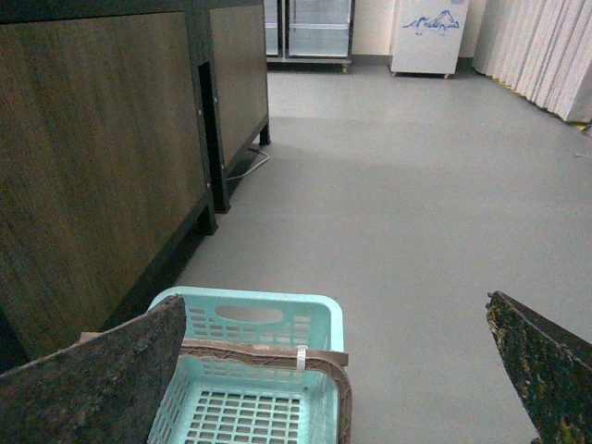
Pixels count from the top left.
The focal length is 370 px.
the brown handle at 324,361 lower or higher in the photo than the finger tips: Lower.
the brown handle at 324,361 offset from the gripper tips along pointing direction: 5.8 inches.
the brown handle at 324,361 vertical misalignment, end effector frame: Down: 8.0 inches.
